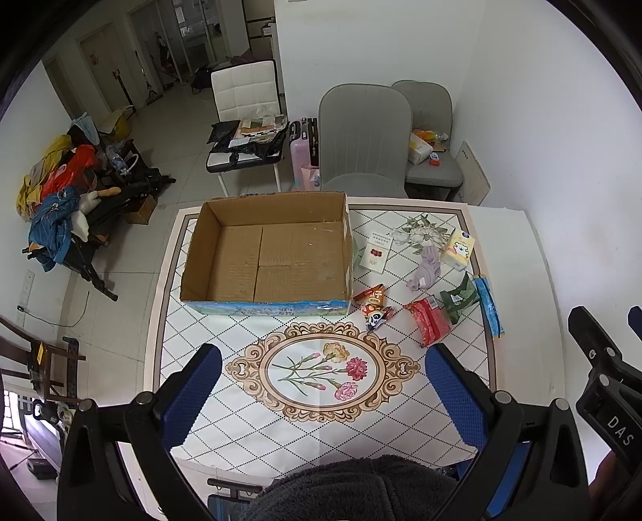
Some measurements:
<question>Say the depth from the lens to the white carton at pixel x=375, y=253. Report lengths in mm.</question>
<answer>approximately 575 mm</answer>
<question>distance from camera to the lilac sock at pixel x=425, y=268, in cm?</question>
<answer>approximately 54.6 cm</answer>
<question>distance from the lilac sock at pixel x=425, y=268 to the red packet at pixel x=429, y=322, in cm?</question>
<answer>approximately 13.4 cm</answer>
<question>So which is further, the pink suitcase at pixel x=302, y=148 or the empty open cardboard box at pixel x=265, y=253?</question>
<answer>the pink suitcase</answer>
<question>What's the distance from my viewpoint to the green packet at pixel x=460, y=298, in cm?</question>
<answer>approximately 49.0 cm</answer>
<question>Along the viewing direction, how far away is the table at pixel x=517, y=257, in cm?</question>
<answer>approximately 57.7 cm</answer>
